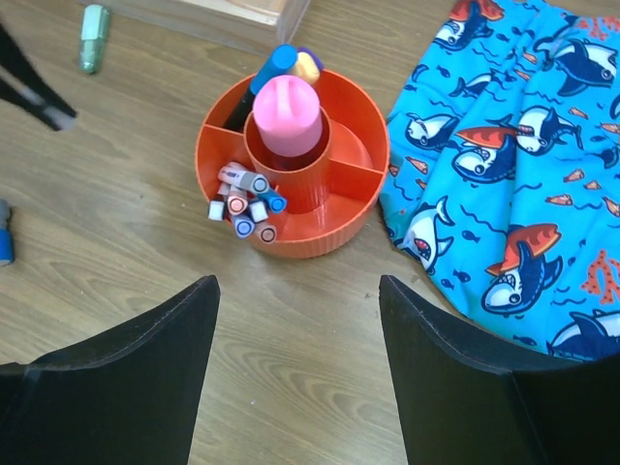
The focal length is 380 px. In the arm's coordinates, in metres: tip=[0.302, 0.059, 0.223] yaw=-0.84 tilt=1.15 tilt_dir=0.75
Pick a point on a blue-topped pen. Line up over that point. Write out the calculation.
Blue-topped pen: pixel (283, 58)
Where the gripper would land: (318, 318)
Error right in the image: about -0.013 m
Error up in the image: about 0.156 m
Image right, in the arm's axes = (cos(yaw), sin(yaw)) = (cos(-0.84), sin(-0.84)) = (0.667, -0.745)
Image up, in the arm's axes = (-sin(yaw), cos(yaw)) = (0.745, 0.667)
Move = error right * image right + error up * image up = -0.013 * (0.667, -0.745) + 0.156 * (0.745, 0.667) = (0.108, 0.114) m
Goal = tip + move = (0.302, 0.059) + (0.108, 0.114) = (0.410, 0.173) m
Distance to move = sqrt(0.108^2 + 0.114^2) = 0.157 m
Already lined up (within 0.02 m)? 0.157 >= 0.02, so no
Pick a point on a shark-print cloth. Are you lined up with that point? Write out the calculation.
Shark-print cloth: pixel (500, 194)
Where the gripper would land: (318, 318)
Error right in the image: about 0.167 m
Error up in the image: about 0.104 m
Image right, in the arm's axes = (cos(yaw), sin(yaw)) = (cos(-0.84), sin(-0.84)) = (0.667, -0.745)
Image up, in the arm's axes = (-sin(yaw), cos(yaw)) = (0.745, 0.667)
Move = error right * image right + error up * image up = 0.167 * (0.667, -0.745) + 0.104 * (0.745, 0.667) = (0.189, -0.055) m
Goal = tip + move = (0.302, 0.059) + (0.189, -0.055) = (0.491, 0.004) m
Distance to move = sqrt(0.189^2 + (-0.055)^2) = 0.197 m
Lined up (within 0.02 m)? 0.197 >= 0.02, so no
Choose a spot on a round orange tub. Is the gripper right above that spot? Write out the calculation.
Round orange tub: pixel (330, 217)
Where the gripper would land: (318, 318)
Error right in the image: about 0.014 m
Error up in the image: about 0.088 m
Image right, in the arm's axes = (cos(yaw), sin(yaw)) = (cos(-0.84), sin(-0.84)) = (0.667, -0.745)
Image up, in the arm's axes = (-sin(yaw), cos(yaw)) = (0.745, 0.667)
Move = error right * image right + error up * image up = 0.014 * (0.667, -0.745) + 0.088 * (0.745, 0.667) = (0.075, 0.048) m
Goal = tip + move = (0.302, 0.059) + (0.075, 0.048) = (0.377, 0.107) m
Distance to move = sqrt(0.075^2 + 0.048^2) = 0.089 m
Lined up (within 0.02 m)? 0.089 >= 0.02, so no
